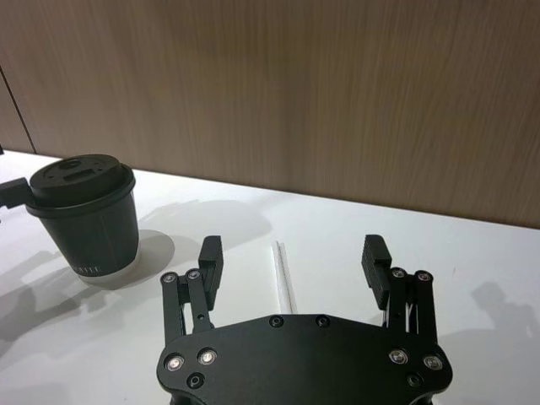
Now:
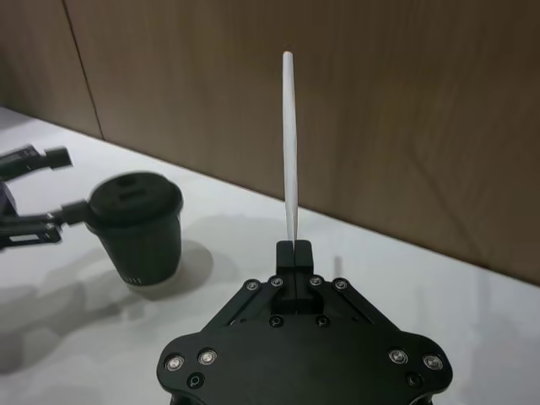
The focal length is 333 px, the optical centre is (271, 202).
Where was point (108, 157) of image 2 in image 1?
hidden
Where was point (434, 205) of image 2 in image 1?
[378, 160]
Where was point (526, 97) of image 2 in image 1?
[439, 46]
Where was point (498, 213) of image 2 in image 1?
[433, 157]
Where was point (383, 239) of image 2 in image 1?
[337, 203]
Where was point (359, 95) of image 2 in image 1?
[296, 65]
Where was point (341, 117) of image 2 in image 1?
[281, 89]
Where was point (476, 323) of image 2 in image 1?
[431, 260]
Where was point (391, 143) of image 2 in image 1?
[331, 107]
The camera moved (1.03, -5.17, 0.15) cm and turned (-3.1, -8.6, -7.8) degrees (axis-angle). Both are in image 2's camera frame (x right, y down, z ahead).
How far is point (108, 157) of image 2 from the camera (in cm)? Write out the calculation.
Same point in image 1: hidden, so can't triangulate
Depth by eye ≈ 58.8 cm
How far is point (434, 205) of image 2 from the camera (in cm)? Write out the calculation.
Same point in image 1: (378, 160)
Lens distortion: small
Corrected for the turn = (378, 160) rotated by (3.1, 8.6, 7.8) degrees = (444, 158)
Disparity in y = 158 - 205 = -47 px
Pixels from centre = 158 - 202 = -44 px
Depth = (focal length * move down - pixels from centre * move ahead) / disparity = (333 * (-5.17) - (-44) * 0.15) / (-47) = (-1721.61 - (-6.6)) / (-47) = -1715.01 / (-47) = 36.5 cm
